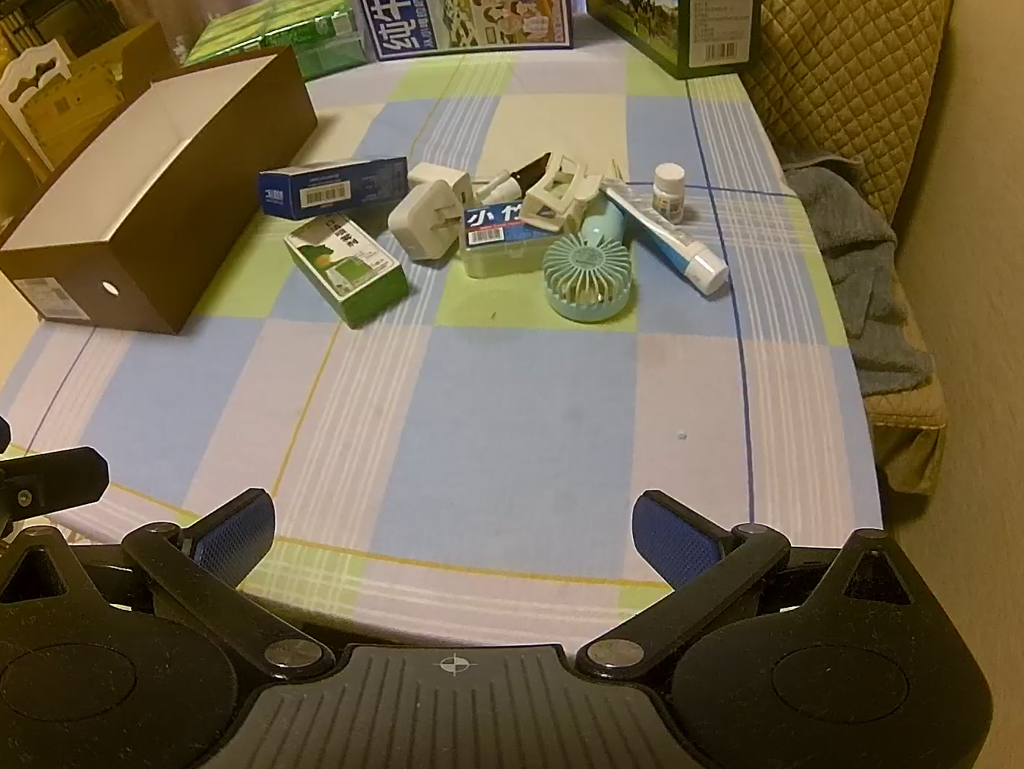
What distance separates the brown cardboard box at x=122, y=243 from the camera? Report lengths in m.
0.370 m
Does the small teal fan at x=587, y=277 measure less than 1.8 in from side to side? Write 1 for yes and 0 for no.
0
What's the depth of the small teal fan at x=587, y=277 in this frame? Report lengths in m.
0.363 m
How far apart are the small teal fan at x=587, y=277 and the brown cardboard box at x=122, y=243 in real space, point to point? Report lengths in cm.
35.4 cm
